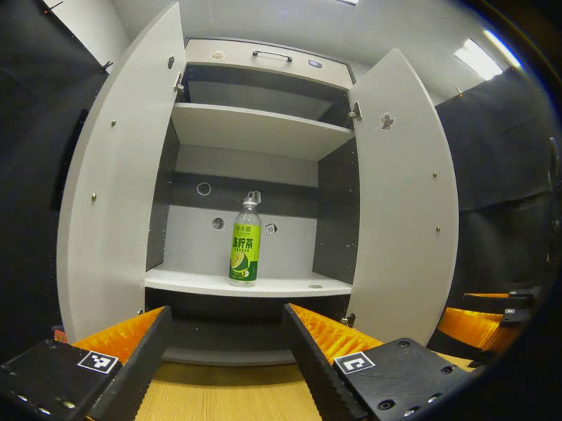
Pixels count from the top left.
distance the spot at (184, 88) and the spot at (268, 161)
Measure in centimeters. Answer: About 36.5 centimeters.
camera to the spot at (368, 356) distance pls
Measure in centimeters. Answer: It's roughly 7.4 centimeters from the lens.
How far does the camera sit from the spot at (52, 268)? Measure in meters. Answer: Roughly 0.489 meters from the viewpoint.
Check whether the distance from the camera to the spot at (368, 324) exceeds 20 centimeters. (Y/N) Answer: Y
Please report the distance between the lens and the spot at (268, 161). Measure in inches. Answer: Roughly 28.2 inches.
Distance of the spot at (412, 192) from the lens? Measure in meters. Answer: Maybe 0.358 meters.
